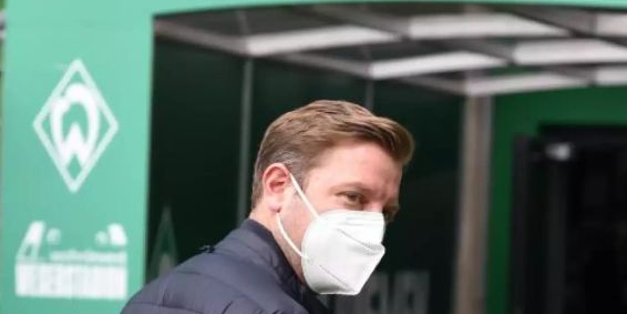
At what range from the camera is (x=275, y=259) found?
5880 mm

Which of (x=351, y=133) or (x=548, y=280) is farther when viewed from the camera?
(x=548, y=280)

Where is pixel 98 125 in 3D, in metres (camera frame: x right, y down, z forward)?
(-0.70, -0.10, 12.45)

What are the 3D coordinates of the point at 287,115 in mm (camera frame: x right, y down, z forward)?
(-40, -64, 5964)

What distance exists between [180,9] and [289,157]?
631cm

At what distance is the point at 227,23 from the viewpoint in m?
13.1

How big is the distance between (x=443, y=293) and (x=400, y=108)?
213cm

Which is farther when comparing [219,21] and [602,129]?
[602,129]

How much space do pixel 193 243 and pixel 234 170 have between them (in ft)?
2.61

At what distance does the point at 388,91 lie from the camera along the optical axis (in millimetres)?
17147

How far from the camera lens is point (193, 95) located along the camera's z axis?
13.4 metres

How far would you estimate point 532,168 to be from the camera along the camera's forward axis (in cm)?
1865

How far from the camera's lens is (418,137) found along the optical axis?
58.6 ft

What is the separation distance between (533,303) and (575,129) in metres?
0.92

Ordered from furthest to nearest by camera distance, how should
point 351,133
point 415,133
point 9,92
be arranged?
1. point 415,133
2. point 9,92
3. point 351,133

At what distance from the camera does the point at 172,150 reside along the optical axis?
13097 mm

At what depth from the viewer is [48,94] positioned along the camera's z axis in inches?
495

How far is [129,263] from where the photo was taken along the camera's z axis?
1244cm

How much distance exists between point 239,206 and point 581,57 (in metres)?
1.76

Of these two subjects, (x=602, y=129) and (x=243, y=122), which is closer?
(x=243, y=122)

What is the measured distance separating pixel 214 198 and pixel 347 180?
8048 millimetres

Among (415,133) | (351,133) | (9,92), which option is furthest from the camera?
(415,133)

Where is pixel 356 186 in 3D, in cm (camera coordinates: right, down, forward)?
(7, 5, 594)
